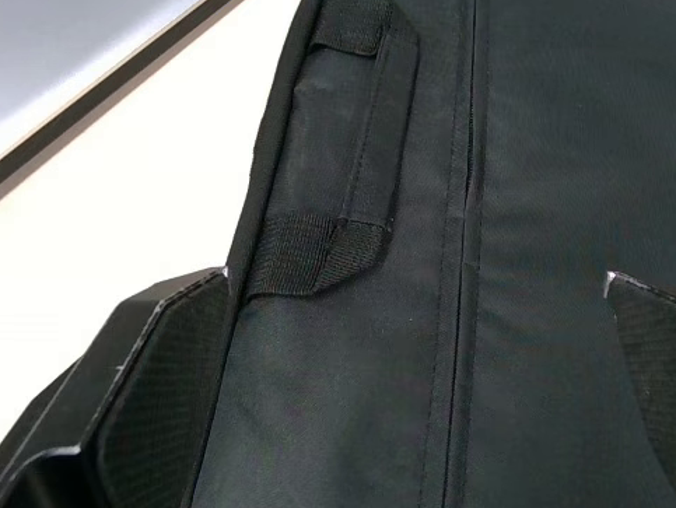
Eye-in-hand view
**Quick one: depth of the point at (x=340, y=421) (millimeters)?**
191 millimeters

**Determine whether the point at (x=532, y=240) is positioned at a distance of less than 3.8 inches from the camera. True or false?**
false

